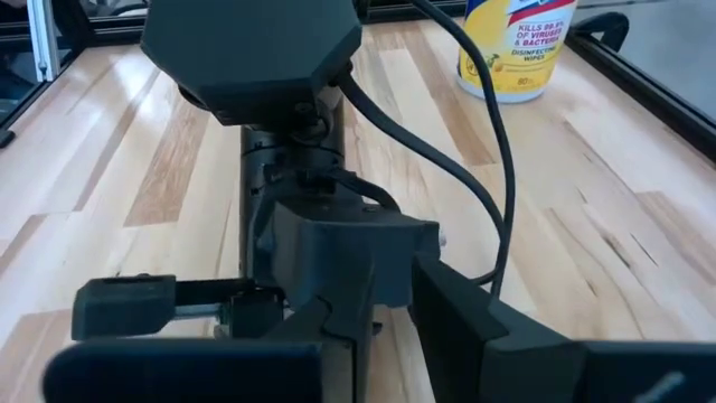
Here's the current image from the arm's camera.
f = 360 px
Query: Nearer to camera: the spot at pixel (x=22, y=53), or the spot at pixel (x=217, y=63)?
Result: The spot at pixel (x=217, y=63).
Query: Between the spot at pixel (x=432, y=329) and the spot at pixel (x=693, y=88), which is further from where the shot was taken?
Result: The spot at pixel (x=693, y=88).
Query: what is distance between the spot at pixel (x=295, y=252) and the spot at pixel (x=432, y=329)
(in cm)
Result: Roughly 6.0 cm.
Query: how far away is the spot at pixel (x=416, y=18) from the camera in this shot
(in cm)
Result: Roughly 61.0 cm.
Query: What's the z-distance of the spot at pixel (x=137, y=280) from the camera in cm?
Result: Roughly 14.6 cm.
